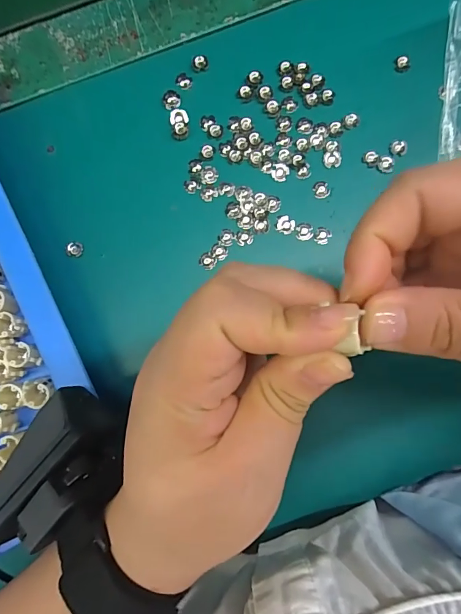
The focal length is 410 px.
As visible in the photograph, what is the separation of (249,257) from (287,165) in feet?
0.207

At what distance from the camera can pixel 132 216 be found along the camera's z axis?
256 millimetres

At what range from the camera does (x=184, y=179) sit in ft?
0.841

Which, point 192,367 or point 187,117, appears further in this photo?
point 187,117

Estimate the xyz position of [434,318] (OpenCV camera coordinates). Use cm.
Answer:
(6.0, 0.3, 12.0)

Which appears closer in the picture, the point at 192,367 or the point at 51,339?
the point at 192,367

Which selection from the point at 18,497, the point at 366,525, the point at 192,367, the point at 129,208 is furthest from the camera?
the point at 129,208

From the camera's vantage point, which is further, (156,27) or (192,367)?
(156,27)

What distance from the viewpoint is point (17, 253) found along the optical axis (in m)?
0.213

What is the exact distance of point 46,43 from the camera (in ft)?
0.872

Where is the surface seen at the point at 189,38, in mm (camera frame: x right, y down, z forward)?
(-27, -174, 264)

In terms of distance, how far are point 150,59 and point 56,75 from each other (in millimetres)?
62

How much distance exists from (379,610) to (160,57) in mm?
309

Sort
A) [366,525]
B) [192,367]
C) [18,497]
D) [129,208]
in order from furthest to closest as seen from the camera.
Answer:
[129,208]
[366,525]
[18,497]
[192,367]

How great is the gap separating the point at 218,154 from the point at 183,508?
0.206 meters

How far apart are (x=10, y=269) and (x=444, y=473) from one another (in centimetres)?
27.7

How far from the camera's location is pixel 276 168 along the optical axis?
25.5cm

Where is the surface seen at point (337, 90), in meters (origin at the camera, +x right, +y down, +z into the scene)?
(0.068, -0.138, 0.260)

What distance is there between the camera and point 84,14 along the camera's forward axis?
0.877 ft

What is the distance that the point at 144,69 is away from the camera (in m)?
0.263

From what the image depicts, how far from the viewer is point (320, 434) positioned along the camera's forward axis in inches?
10.24

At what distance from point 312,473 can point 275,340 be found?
6.73 inches

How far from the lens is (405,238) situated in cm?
12.5
